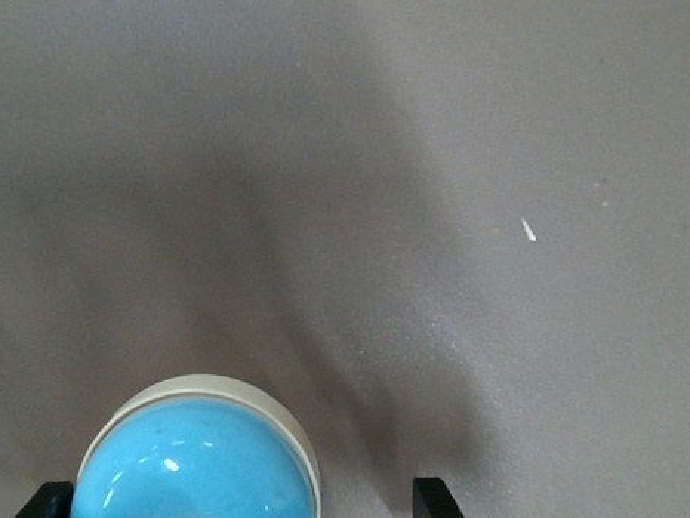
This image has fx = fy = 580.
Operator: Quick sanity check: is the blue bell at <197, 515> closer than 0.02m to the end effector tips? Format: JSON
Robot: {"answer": false}
